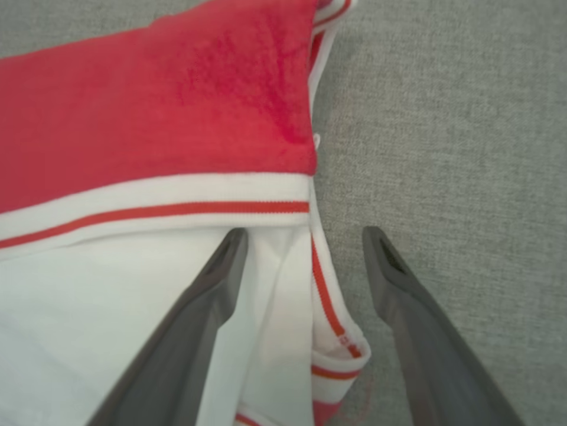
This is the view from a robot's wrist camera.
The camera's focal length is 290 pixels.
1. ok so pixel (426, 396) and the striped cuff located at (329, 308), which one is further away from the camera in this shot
The striped cuff located at (329, 308).
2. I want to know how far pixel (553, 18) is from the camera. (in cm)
10 centimeters.
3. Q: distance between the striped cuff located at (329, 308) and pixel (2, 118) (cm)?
15 centimeters.
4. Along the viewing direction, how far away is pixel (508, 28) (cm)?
11 centimeters.
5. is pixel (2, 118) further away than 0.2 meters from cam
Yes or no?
No.
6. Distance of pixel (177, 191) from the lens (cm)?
10 centimeters.
